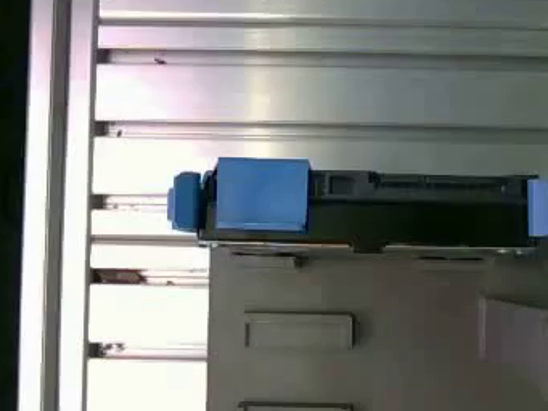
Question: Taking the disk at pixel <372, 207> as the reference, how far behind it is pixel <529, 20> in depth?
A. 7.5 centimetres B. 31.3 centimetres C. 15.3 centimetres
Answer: C

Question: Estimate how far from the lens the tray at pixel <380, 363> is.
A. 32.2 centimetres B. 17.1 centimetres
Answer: A

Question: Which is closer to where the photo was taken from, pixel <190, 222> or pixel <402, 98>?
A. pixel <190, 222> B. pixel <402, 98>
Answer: A

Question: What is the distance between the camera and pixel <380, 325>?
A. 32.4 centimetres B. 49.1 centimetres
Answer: A

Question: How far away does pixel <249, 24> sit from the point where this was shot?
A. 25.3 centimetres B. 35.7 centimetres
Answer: B

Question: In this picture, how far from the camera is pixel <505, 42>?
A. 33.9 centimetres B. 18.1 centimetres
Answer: A

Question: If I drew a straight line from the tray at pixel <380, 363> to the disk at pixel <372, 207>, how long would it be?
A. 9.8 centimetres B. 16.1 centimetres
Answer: B

